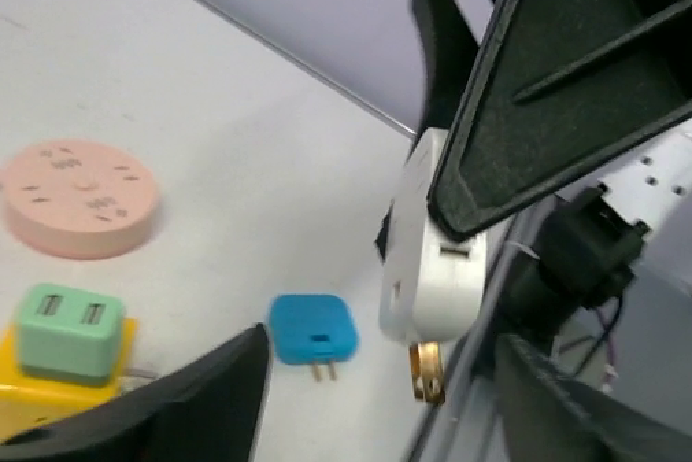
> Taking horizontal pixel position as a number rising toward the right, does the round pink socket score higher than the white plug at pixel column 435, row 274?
no
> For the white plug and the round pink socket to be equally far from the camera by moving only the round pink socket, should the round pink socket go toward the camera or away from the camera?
toward the camera
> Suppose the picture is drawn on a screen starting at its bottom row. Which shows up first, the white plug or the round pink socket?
the white plug
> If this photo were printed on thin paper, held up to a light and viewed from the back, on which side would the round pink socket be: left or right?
right
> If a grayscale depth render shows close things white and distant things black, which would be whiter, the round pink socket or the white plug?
the white plug
